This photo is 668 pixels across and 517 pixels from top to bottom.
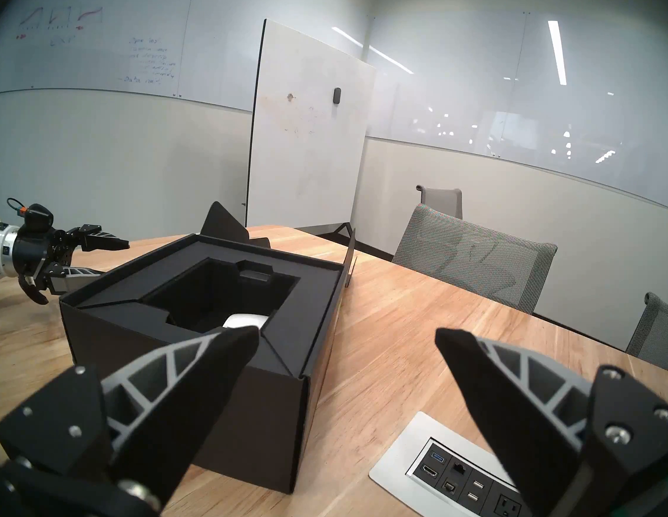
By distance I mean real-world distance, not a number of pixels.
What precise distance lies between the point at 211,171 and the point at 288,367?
7.036ft

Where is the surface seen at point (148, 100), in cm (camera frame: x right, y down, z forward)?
(-113.1, -95.6, 155.9)

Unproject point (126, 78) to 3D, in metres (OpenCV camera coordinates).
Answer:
(-1.212, -1.036, 1.421)

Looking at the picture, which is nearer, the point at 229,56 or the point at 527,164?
the point at 229,56

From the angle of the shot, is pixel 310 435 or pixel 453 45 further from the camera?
pixel 453 45

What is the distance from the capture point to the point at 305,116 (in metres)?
2.109

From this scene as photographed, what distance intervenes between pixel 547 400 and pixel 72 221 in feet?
7.035

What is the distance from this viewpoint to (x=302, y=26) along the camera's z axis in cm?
207.9

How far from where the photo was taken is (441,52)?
7.252ft

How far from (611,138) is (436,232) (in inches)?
72.58

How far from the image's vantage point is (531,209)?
200.1cm

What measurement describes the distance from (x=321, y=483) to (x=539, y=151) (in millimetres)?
2464

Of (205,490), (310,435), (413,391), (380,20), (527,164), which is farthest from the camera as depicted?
(380,20)

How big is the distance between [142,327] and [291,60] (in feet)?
7.138

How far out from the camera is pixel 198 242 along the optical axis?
0.401 metres

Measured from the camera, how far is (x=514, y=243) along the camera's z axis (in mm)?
766

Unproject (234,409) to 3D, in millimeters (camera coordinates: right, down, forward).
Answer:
(-74, 111, 201)

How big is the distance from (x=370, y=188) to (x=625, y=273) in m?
2.297

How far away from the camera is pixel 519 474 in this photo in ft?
0.197

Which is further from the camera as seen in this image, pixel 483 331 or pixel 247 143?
pixel 247 143

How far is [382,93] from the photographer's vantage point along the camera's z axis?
2.662 meters

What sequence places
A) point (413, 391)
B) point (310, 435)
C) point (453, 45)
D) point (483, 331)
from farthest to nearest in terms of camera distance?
point (453, 45)
point (483, 331)
point (413, 391)
point (310, 435)

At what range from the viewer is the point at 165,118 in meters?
1.681
